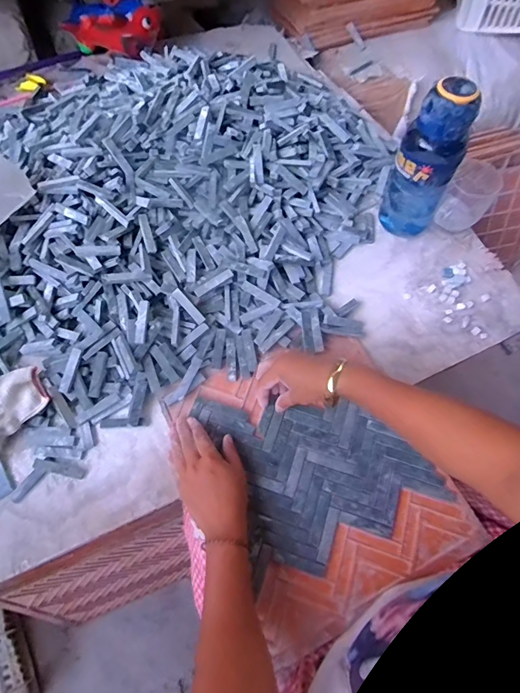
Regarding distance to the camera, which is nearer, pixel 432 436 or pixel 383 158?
pixel 432 436

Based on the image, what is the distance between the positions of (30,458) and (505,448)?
22.39 inches

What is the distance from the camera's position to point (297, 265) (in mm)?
625

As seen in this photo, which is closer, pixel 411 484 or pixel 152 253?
pixel 411 484

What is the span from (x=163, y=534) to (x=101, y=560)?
0.337 feet

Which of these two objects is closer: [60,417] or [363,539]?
[363,539]

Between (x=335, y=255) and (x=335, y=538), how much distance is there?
419mm

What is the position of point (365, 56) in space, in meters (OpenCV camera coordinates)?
(0.245, -0.674, 0.934)

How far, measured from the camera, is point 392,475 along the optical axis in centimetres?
50.9

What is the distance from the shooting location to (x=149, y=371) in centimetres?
57.5

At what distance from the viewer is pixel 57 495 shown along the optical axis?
0.512 m

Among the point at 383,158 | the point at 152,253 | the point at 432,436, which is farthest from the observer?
the point at 383,158

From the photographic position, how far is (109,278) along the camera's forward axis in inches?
23.78

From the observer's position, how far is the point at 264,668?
38.4 centimetres

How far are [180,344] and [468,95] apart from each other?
48.1 cm

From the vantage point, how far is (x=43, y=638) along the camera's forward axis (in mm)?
777

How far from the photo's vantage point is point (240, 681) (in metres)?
0.367

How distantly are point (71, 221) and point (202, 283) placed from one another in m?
0.222

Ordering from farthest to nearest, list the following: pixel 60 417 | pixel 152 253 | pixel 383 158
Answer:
pixel 383 158
pixel 152 253
pixel 60 417

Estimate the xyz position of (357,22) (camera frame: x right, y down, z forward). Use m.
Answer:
(0.225, -0.751, 0.930)

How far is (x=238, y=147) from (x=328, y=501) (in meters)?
0.562

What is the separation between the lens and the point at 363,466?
1.697 ft

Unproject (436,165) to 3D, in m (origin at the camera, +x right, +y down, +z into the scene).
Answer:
(0.239, -0.244, 0.543)
